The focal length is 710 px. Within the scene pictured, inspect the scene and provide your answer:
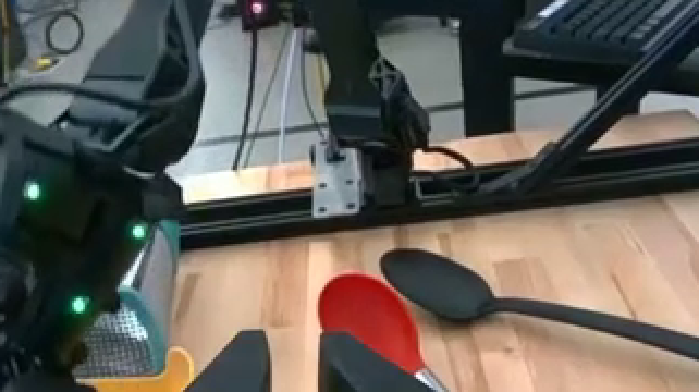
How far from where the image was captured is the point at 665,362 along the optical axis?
22.09 inches

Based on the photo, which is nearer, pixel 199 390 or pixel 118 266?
pixel 199 390

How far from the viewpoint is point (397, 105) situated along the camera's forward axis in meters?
0.712

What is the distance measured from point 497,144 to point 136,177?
55.8 cm

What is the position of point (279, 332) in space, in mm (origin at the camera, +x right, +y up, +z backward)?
(-65, -124, -636)

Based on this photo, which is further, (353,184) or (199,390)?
(353,184)

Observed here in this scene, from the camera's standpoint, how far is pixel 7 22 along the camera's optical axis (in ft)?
13.896

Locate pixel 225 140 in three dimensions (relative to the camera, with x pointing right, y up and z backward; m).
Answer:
(-0.544, 0.240, -3.035)

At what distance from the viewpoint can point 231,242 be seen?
775 millimetres

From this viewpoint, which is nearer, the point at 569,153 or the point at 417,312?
the point at 417,312

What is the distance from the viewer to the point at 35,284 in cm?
37.2

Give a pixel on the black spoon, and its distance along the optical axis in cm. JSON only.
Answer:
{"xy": [443, 284], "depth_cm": 64.4}

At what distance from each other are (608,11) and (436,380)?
0.595 metres

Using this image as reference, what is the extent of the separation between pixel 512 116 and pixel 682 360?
529 millimetres

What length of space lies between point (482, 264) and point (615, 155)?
21.4 centimetres

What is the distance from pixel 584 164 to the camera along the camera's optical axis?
79.6cm

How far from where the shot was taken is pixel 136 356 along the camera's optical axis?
55.6 cm

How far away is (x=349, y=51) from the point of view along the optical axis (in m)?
0.652
